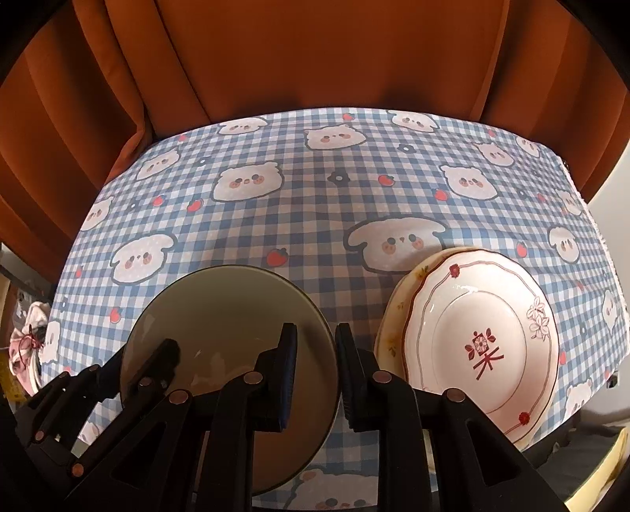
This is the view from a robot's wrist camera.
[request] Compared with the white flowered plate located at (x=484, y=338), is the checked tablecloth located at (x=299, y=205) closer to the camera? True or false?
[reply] False.
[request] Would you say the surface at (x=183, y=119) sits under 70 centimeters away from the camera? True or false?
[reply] True.
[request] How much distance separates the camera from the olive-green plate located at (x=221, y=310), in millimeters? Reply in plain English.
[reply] In this image, the depth of the olive-green plate located at (x=221, y=310) is roughly 135 millimeters.
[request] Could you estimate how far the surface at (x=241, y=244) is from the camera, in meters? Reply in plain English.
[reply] The camera sees the surface at (x=241, y=244) at a depth of 0.258 meters.
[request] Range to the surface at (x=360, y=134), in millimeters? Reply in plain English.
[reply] The surface at (x=360, y=134) is at a depth of 356 millimeters.
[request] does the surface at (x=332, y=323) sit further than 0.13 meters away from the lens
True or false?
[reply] True.
